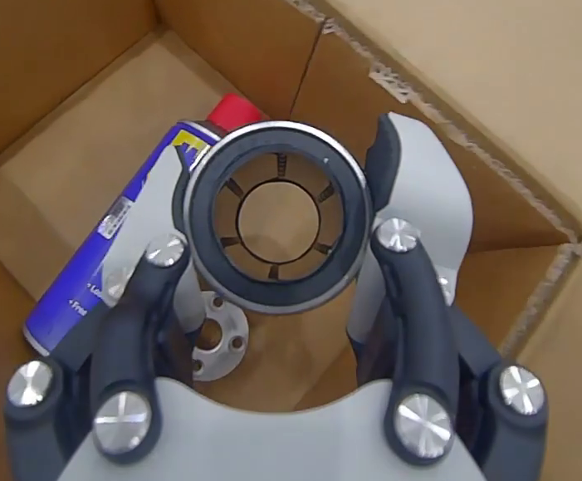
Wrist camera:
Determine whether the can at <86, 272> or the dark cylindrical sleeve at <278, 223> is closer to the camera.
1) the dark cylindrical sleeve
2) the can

2

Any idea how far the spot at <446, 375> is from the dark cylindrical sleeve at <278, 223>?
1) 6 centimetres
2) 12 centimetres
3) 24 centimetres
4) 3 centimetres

3

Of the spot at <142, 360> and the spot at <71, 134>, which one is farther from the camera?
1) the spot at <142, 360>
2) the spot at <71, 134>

2

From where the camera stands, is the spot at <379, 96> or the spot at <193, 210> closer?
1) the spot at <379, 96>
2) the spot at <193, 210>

2

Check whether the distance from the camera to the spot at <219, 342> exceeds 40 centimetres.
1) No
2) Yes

1

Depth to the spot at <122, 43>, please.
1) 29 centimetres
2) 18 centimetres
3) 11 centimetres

1

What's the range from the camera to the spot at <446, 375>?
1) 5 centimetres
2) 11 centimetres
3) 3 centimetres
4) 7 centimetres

4

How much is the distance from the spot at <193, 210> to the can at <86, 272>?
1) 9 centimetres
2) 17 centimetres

2

